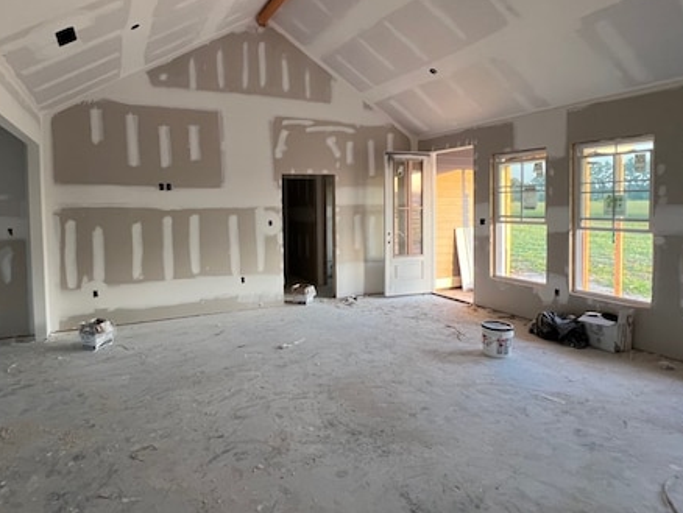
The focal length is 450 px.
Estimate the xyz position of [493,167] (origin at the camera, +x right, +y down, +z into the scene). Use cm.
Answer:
(202, -124, 633)

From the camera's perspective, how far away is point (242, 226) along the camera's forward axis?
6.12m

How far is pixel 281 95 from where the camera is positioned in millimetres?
6228

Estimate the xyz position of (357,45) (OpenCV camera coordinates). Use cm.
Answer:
(20, -276, 569)

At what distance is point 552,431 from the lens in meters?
3.24

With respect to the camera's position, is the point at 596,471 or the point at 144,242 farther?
the point at 144,242

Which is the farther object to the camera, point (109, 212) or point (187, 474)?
point (109, 212)

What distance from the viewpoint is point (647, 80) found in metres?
4.53

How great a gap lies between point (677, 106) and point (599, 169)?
0.97 metres

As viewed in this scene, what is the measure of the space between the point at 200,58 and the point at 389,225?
12.3ft

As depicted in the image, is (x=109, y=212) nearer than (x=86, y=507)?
No

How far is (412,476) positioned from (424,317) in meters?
3.58

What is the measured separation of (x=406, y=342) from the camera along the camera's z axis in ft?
16.5

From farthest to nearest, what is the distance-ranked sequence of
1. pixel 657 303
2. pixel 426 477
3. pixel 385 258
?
pixel 385 258
pixel 657 303
pixel 426 477

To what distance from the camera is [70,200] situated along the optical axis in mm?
4948

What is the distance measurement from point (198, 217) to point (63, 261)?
1.72m

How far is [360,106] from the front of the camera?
22.7 feet

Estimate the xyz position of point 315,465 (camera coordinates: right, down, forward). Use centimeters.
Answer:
(-17, 119, 268)

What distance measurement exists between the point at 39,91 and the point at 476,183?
5.55 m

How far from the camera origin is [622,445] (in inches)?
122

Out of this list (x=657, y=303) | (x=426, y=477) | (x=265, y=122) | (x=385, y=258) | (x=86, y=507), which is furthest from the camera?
(x=385, y=258)

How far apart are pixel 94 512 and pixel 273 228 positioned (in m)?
4.51

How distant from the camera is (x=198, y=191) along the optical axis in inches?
225
